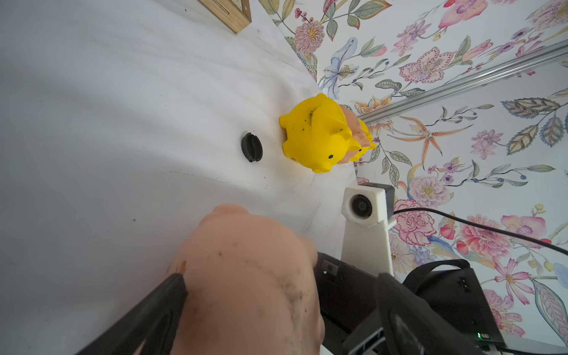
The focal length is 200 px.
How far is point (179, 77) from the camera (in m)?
0.19
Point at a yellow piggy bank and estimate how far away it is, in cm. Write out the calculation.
Pixel: (320, 141)
Opposite edges: (298, 104), (331, 167)
Span in pixels = √((331 - 298)² + (167 - 104)²) = 71 px
Real span ≈ 10.7 cm
Distance from the camera = focal length · real span / span in pixels = 200 · 10.7 / 71 = 30.1 cm
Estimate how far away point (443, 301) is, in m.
0.18
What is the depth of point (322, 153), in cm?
29.3
